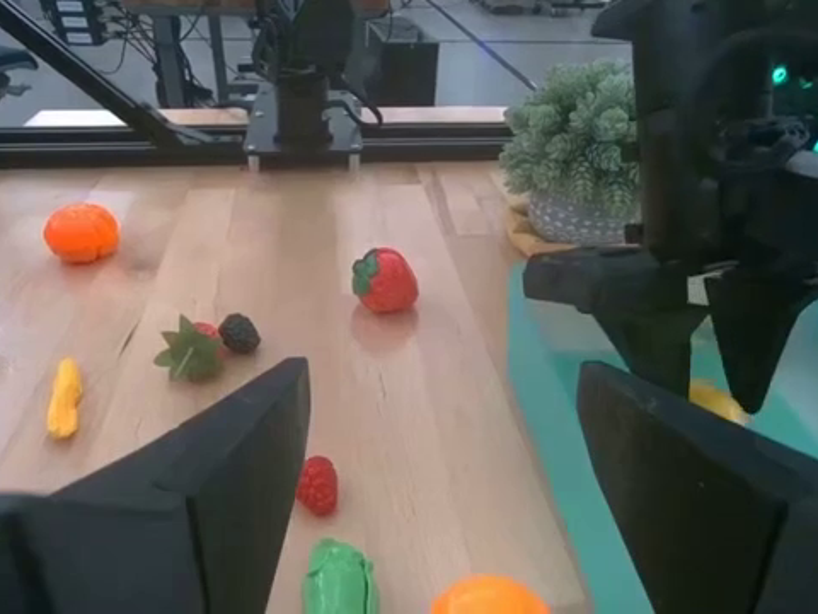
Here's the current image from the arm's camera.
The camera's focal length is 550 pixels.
Q: If the camera fired its flash, would the green pod catch more of that light than the strawberry located at (384, 280)?
A: yes
Q: Adding atmospheric haze in post, where far objects fade toward gray, which of the strawberry located at (384, 280) or the green pod would fade more toward gray?
A: the strawberry
